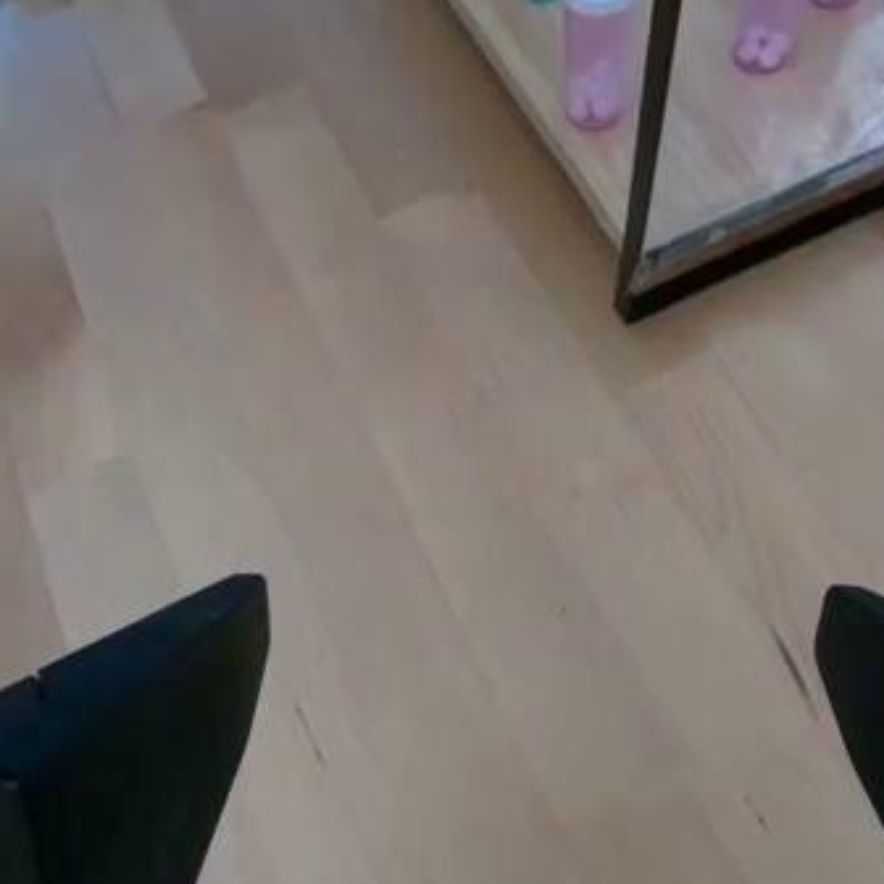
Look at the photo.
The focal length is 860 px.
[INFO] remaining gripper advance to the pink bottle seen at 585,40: 10.2 inches.
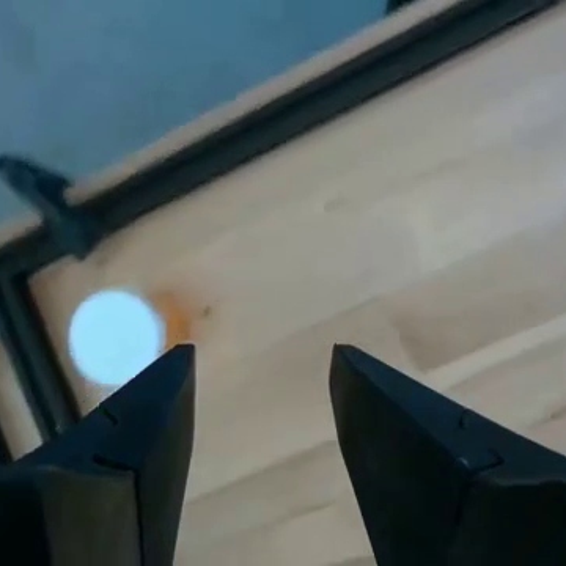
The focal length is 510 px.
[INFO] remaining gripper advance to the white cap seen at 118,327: 4.8 inches.
